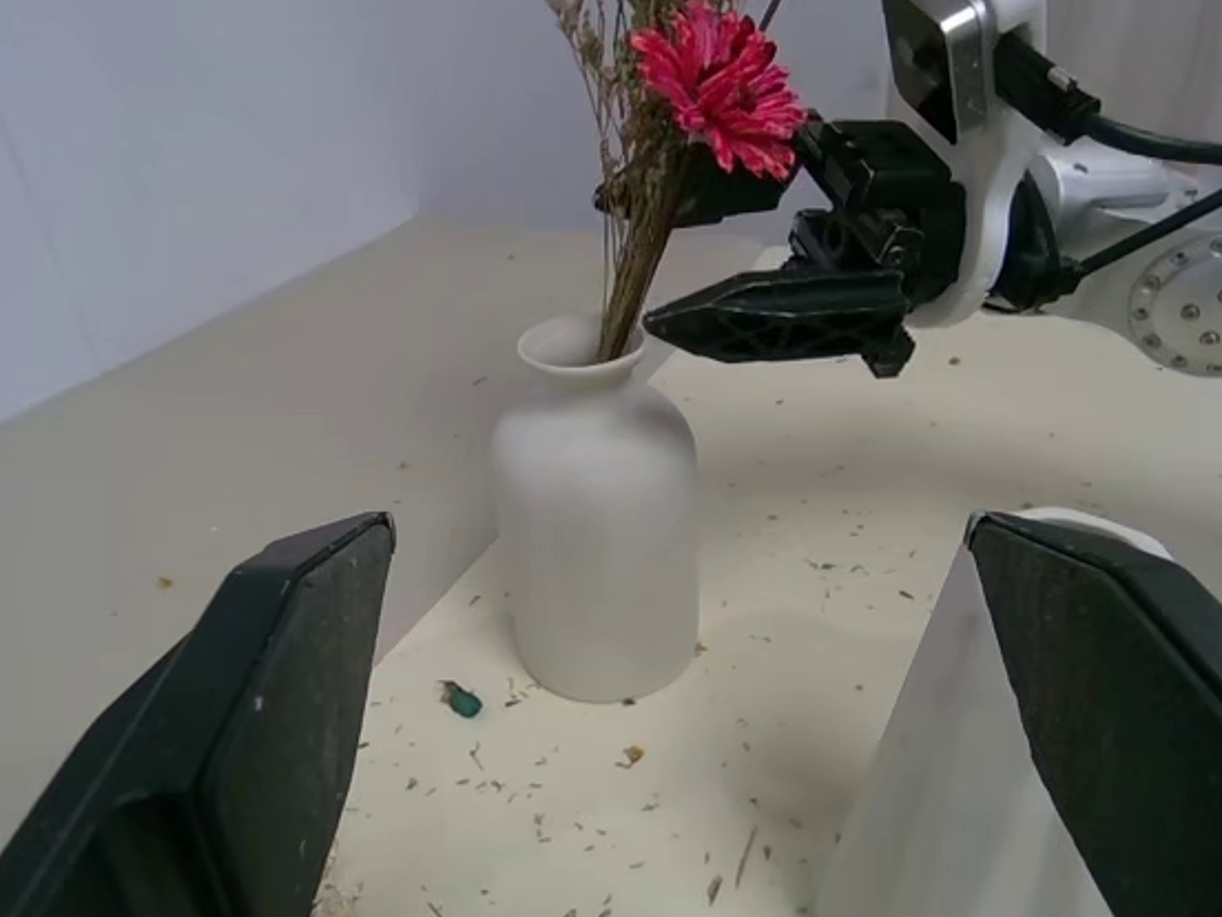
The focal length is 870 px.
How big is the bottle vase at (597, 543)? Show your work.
Physical span ≈ 15.1 cm
Opposite edges: (584, 314), (607, 703)
Span in pixels = √((607 − 584)² + (703 − 314)²) = 390 px
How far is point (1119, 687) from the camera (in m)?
0.07
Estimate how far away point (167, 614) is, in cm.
41.4
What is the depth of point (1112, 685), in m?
0.07
